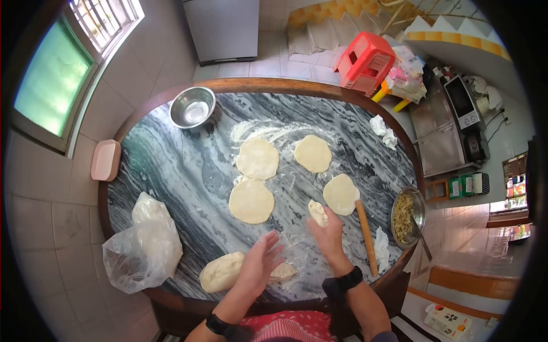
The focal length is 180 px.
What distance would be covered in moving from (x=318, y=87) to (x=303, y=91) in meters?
0.070

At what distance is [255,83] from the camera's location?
1.775 ft

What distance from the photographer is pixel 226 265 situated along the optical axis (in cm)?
39.8

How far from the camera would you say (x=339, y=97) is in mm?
578

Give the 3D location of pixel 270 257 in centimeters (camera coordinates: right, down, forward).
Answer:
(-0.6, 17.7, 37.5)

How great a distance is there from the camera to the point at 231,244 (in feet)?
1.482

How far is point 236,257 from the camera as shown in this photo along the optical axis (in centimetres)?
42.3

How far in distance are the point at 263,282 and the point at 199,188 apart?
1.022 ft

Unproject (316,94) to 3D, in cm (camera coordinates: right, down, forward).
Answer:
(15.7, -31.0, 56.5)

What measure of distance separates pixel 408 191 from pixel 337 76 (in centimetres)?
165.3

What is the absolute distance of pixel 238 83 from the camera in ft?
1.766

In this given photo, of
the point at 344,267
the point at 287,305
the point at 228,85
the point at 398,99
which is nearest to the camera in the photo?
the point at 344,267

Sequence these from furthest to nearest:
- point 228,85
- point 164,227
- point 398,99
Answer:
point 398,99
point 228,85
point 164,227

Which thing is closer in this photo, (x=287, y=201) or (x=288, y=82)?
(x=287, y=201)

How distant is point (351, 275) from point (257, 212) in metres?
0.289

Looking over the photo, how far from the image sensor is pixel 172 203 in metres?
0.458

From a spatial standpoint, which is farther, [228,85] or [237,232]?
[228,85]

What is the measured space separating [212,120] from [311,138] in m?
0.314

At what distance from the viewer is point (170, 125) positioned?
0.495 m

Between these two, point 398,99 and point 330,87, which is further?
point 398,99

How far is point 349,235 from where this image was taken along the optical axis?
0.494 meters

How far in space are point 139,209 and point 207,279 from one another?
0.278m

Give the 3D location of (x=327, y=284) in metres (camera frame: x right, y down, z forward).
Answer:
(0.113, 0.215, 0.303)
